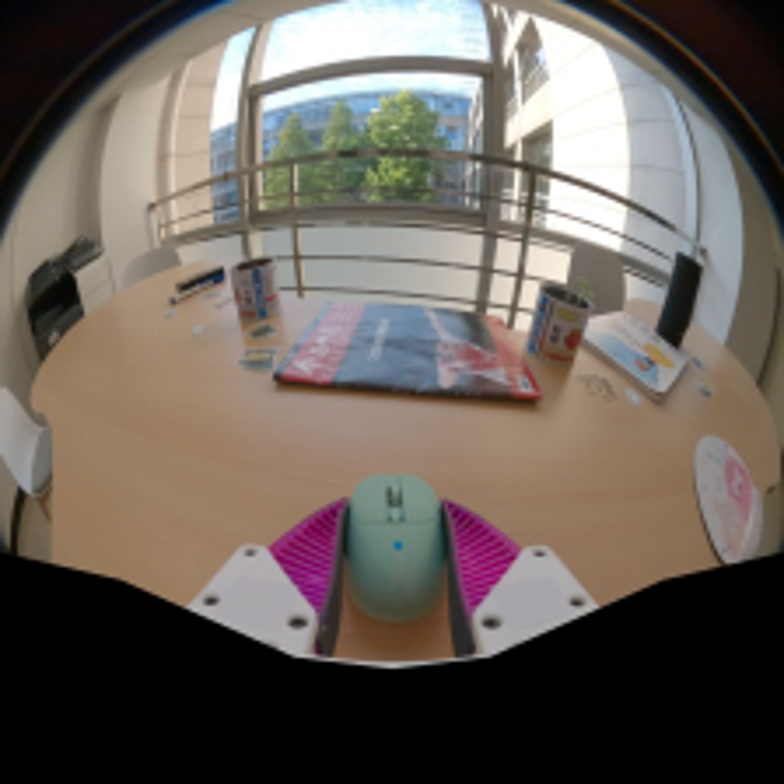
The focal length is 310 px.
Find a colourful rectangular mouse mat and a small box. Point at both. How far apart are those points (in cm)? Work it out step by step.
Colourful rectangular mouse mat: at (414, 344), depth ≈ 36.3 cm
Small box: at (253, 302), depth ≈ 41.6 cm
Gap in the image plane ≈ 24.8 cm
Depth gap = 41.6 − 36.3 = 5.3 cm
Distance = √(gap in the image plane² + depth gap²) = √(24.8² + 5.3²) = 25.4 cm
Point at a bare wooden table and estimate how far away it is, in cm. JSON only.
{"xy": [211, 439], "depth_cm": 24.5}
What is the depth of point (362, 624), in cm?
13.7
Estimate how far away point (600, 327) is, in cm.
43.2
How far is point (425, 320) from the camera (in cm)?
41.7
